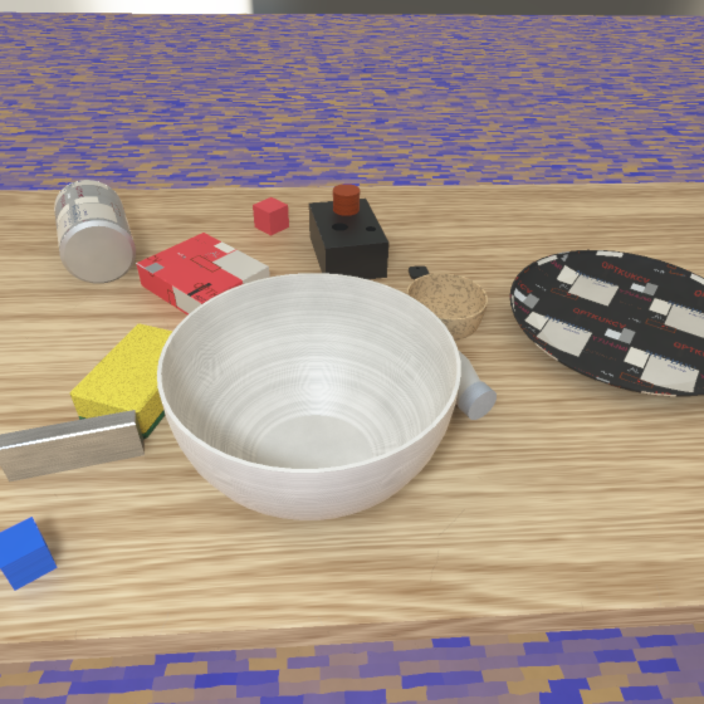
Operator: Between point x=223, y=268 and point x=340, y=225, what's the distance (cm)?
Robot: around 14.1 cm
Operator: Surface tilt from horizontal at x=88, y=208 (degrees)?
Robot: around 2°
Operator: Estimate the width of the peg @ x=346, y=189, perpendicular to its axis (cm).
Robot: around 3.1 cm
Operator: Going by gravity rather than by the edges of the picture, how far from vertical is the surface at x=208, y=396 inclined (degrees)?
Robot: around 30°
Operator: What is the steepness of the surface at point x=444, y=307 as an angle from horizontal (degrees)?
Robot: around 0°
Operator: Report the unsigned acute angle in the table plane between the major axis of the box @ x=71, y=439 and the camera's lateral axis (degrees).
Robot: around 16°
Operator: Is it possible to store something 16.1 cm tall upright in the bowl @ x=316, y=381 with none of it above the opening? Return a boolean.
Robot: false
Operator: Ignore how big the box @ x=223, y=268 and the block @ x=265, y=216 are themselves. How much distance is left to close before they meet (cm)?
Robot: around 8.0 cm
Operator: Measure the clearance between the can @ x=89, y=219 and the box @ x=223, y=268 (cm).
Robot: around 1.5 cm
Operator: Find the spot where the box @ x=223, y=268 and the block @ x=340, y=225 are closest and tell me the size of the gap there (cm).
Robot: around 6.0 cm
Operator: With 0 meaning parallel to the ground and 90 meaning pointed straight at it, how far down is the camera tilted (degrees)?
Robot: around 40°
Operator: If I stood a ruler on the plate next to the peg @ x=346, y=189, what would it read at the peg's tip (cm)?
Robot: around 2.4 cm
